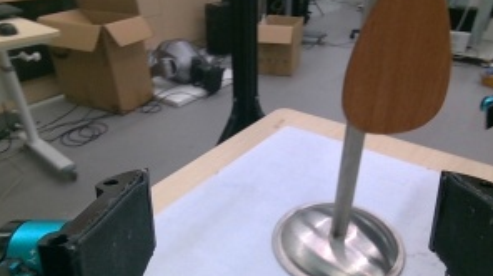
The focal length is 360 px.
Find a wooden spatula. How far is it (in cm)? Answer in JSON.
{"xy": [397, 75], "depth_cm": 25.4}
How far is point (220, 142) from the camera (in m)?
1.475
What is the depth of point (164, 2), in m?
2.875
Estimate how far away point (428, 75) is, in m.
0.252
